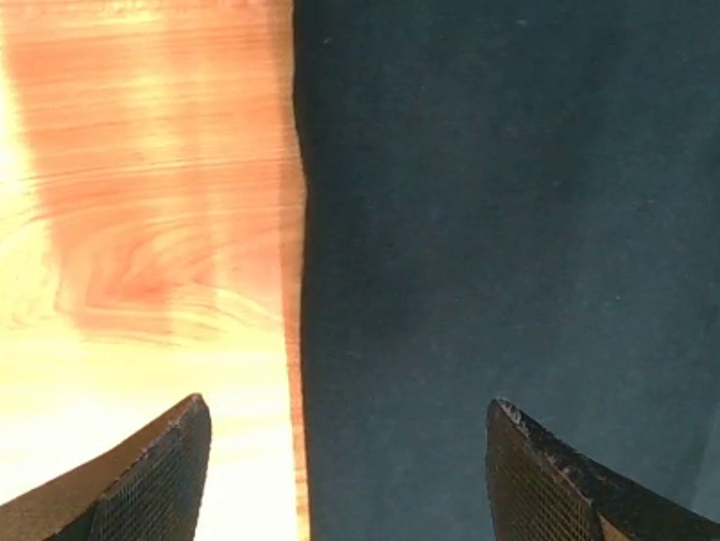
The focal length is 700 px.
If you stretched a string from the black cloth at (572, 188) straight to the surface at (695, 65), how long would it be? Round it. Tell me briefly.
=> roughly 4 cm
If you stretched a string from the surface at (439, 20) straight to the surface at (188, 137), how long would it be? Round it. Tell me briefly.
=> roughly 5 cm
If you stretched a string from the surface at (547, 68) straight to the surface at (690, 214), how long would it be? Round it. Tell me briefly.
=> roughly 6 cm
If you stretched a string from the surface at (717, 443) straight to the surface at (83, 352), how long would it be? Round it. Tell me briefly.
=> roughly 20 cm
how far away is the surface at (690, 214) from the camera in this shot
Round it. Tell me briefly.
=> 18 cm from the camera.
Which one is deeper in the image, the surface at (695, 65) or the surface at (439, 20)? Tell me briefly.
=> The surface at (695, 65) is the more distant one.
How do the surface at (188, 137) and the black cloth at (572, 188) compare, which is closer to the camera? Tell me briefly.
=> The surface at (188, 137).
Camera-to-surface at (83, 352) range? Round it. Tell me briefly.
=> About 15 cm.
